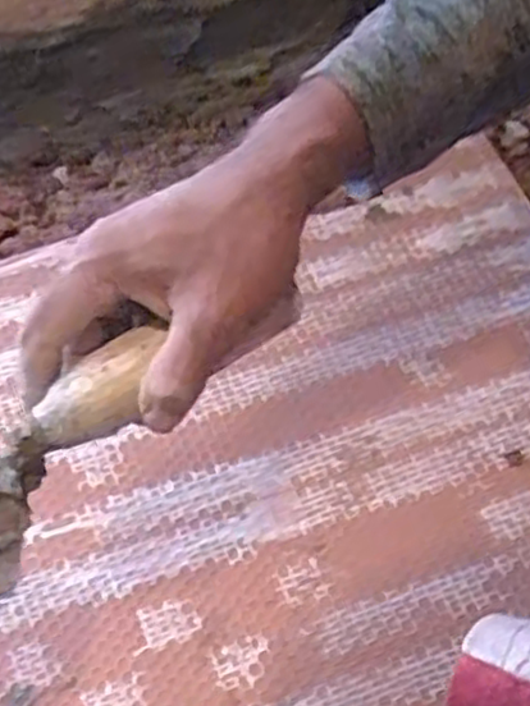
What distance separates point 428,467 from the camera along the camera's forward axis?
667 mm

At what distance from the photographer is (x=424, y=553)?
63.1 cm

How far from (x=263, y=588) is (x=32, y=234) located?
1.331ft

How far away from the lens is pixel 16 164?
98.1cm

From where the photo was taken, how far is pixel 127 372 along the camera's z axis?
372mm

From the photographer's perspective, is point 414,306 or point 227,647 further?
point 414,306

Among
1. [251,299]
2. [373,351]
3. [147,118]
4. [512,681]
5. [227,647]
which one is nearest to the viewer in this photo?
[512,681]

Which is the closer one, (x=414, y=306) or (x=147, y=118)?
(x=414, y=306)

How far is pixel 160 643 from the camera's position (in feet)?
1.929

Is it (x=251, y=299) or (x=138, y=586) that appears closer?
(x=251, y=299)

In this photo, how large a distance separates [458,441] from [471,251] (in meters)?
0.180

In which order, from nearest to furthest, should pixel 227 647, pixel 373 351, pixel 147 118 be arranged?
pixel 227 647, pixel 373 351, pixel 147 118

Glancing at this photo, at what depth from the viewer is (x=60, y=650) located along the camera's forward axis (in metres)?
0.586

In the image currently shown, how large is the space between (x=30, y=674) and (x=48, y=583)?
6.7cm

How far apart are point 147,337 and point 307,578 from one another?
30.3 cm

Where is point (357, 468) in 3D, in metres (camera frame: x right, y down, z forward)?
(0.070, 0.089, 0.667)

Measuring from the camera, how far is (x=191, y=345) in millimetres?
349

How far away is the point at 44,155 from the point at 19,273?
260mm

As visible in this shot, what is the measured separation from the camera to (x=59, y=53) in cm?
93.2

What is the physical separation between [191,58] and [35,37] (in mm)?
161

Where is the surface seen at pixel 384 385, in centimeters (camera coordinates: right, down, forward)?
(9.3, 2.9, 70.8)

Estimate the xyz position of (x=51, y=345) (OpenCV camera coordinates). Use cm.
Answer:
(-8.8, -0.2, 36.8)

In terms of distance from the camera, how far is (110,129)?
1003 mm
